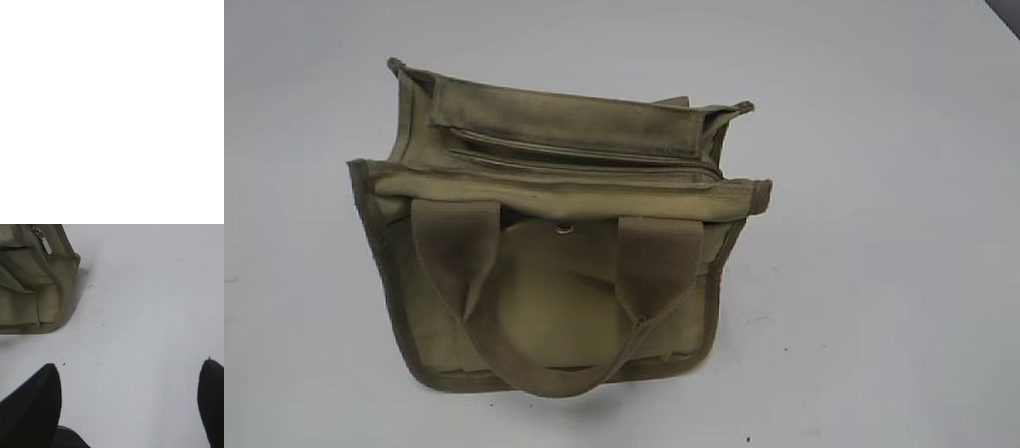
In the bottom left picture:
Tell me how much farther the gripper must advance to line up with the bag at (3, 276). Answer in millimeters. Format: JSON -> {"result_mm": 270}
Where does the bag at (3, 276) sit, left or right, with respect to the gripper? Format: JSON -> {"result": "left"}
